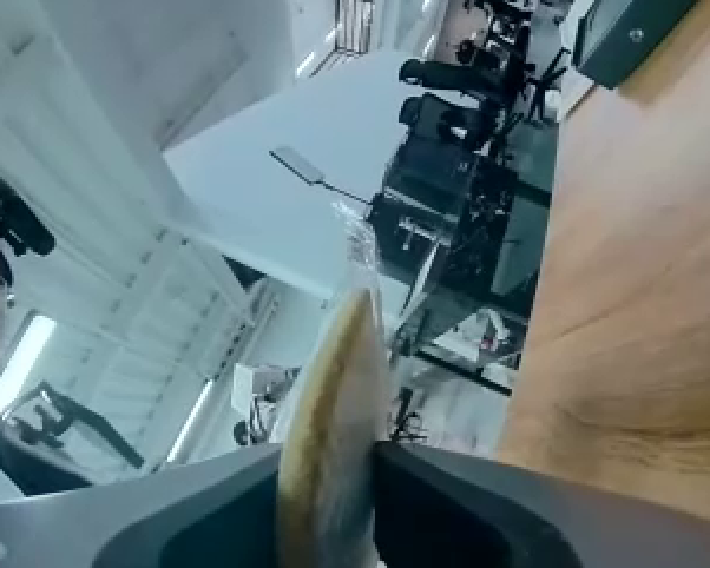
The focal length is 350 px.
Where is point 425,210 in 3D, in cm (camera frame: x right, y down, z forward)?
(57.1, -58.7, 280.1)

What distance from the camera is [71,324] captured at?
1.961m

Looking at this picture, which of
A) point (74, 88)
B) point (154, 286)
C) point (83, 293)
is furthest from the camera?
point (154, 286)

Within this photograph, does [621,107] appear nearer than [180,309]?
Yes

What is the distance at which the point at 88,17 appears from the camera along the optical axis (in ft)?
3.619

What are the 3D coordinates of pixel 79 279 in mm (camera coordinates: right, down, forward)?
(-1836, -20, 2018)

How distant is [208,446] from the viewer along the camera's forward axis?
3646 millimetres

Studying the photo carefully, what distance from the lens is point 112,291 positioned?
2330mm

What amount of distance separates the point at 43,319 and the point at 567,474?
1996 mm

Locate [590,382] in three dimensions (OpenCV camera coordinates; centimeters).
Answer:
(23.8, 10.1, 31.8)

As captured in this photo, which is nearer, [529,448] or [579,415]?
[579,415]

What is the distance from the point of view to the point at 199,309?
3477 mm

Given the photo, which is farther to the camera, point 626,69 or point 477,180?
point 477,180

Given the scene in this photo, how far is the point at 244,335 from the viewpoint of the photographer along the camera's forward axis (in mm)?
4239

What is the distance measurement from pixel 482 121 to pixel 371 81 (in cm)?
171.2

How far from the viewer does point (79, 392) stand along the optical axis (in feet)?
6.755

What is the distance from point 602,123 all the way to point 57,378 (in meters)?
2.997

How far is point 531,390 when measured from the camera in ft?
1.425

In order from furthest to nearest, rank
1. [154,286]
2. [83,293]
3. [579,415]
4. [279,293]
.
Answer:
[279,293] → [154,286] → [83,293] → [579,415]

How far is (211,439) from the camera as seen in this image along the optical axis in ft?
12.092

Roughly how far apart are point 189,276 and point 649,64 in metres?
3.380

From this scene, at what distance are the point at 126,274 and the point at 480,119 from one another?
3167 millimetres

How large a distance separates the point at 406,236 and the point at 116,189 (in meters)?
1.907
